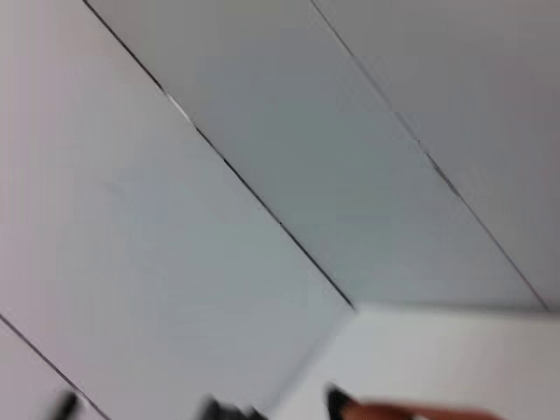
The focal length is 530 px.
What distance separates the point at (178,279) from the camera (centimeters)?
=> I'd estimate 84.6 cm.
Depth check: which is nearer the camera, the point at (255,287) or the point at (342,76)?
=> Closer: the point at (342,76)
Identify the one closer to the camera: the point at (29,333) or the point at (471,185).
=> That would be the point at (471,185).
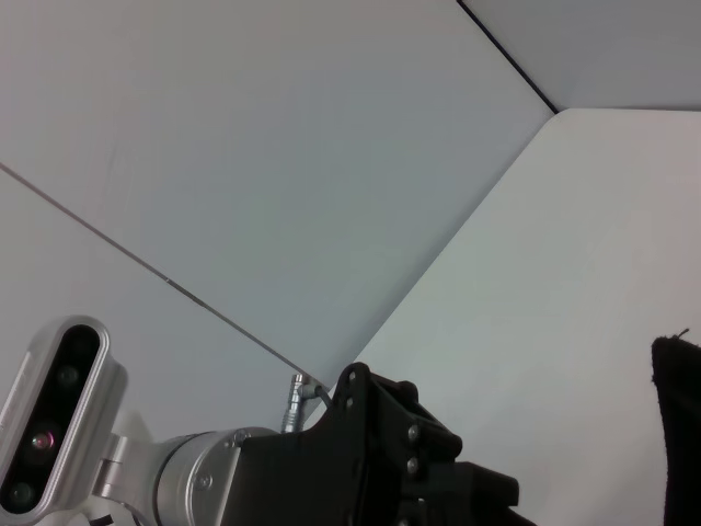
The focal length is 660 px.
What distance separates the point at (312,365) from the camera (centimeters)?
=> I'd estimate 73.9 cm.
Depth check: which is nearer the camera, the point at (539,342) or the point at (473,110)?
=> Closer: the point at (539,342)
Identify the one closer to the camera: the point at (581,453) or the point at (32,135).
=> That would be the point at (581,453).
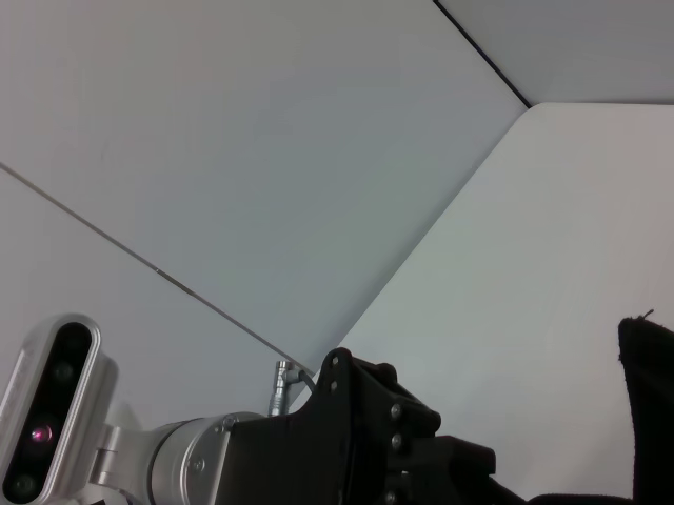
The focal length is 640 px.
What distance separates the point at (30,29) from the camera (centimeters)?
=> I'd estimate 56.2 cm.
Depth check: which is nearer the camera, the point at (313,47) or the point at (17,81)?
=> Closer: the point at (17,81)
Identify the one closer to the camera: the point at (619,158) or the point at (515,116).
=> That would be the point at (619,158).
